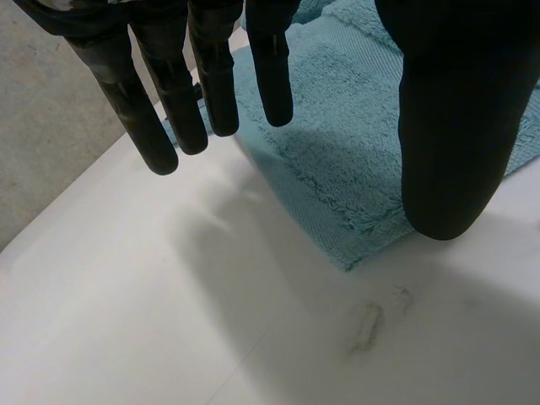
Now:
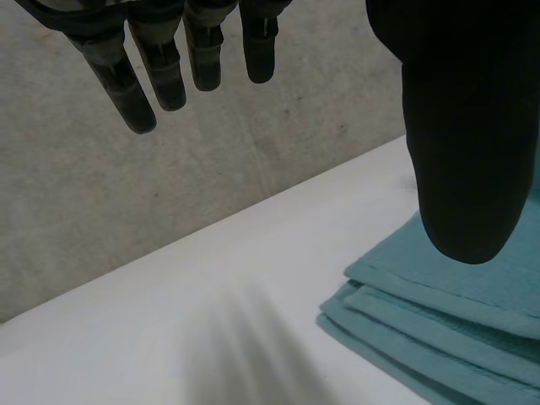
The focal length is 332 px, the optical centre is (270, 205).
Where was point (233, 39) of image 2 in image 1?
out of view
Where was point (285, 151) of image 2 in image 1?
out of view
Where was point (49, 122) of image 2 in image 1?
out of view
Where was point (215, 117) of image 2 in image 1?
out of view
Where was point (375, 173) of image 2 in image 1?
out of view
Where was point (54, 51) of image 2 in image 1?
out of view
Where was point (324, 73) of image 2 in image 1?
out of view
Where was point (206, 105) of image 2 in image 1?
out of view
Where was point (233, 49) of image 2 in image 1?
out of view
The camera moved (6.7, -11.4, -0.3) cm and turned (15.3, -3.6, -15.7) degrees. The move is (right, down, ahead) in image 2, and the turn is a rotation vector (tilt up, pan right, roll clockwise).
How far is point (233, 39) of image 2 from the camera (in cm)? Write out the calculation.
Same point in image 1: out of view, so can't triangulate
Depth ~ 62.2 cm
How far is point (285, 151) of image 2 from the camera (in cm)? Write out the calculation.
Same point in image 1: out of view, so can't triangulate
Depth ~ 70.1 cm
